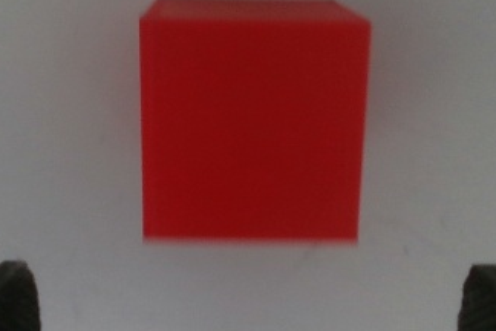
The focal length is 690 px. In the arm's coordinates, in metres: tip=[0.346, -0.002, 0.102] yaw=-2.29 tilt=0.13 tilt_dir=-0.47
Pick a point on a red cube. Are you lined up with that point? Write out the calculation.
Red cube: at (253, 117)
Where the gripper would land: (249, 232)
Error right in the picture ≈ 0.001 m
Error up in the picture ≈ 0.026 m
Picture right, in the arm's axes = (cos(yaw), sin(yaw)) = (cos(-2.29), sin(-2.29)) = (-0.659, -0.752)
Picture up, in the arm's axes = (-sin(yaw), cos(yaw)) = (0.752, -0.659)
Move = error right × picture right + error up × picture up = 0.001 × (-0.659, -0.752) + 0.026 × (0.752, -0.659) = (0.019, -0.018) m
New position = tip + move = (0.346, -0.002) + (0.019, -0.018) = (0.365, -0.020) m
Length of the move = √(0.019² + (-0.018)²) = 0.026 m
Lined up (within 0.02 m)? 0.026 ≥ 0.02, so no
